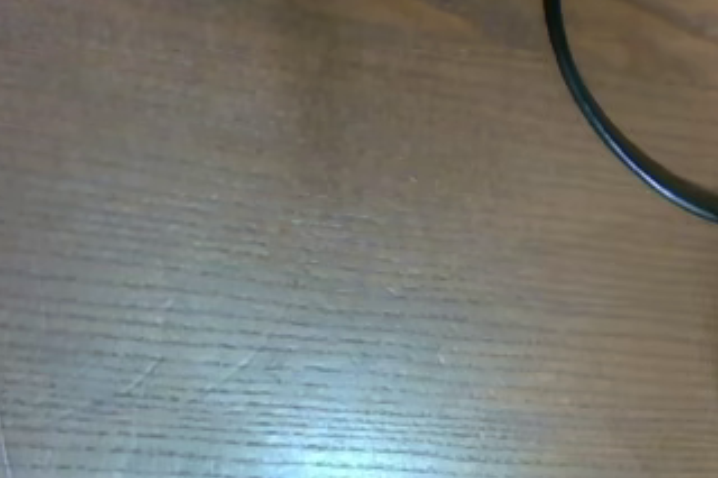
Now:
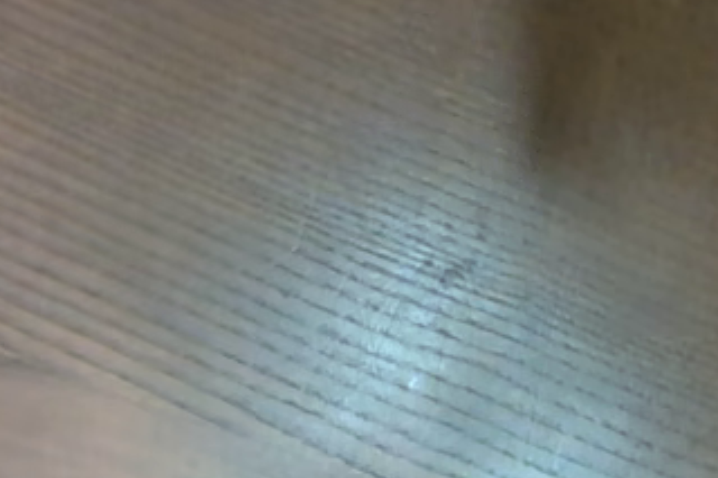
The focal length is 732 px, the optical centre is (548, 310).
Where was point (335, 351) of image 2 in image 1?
out of view
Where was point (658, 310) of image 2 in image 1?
[113, 364]
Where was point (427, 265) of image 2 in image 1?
out of view
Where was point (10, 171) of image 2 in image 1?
out of view
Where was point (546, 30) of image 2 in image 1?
out of view
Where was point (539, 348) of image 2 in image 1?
out of view
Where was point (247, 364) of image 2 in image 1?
out of view
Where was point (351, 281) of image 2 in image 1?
out of view
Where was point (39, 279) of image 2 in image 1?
out of view
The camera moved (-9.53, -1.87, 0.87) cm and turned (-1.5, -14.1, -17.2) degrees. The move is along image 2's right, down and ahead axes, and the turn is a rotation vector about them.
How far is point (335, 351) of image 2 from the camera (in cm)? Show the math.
Match in image 1: out of view, so can't triangulate
Depth ≈ 21.2 cm
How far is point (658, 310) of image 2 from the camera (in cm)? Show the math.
Match in image 1: (113, 364)
Lens distortion: small
Corrected for the turn = (113, 364) rotated by (1.5, 14.1, 17.2) degrees = (333, 248)
Parallax in x = 333 - 658 = -325 px
Pixels from centre = 333 - 548 = -215 px
Depth = (focal length × move right - pixels from centre × move ahead) / parallax = (732 × (-9.53) - (-215) × 0.87) / (-325) = (-6975.96 - (-187.05)) / (-325) = -6788.91 / (-325) = 20.9 cm
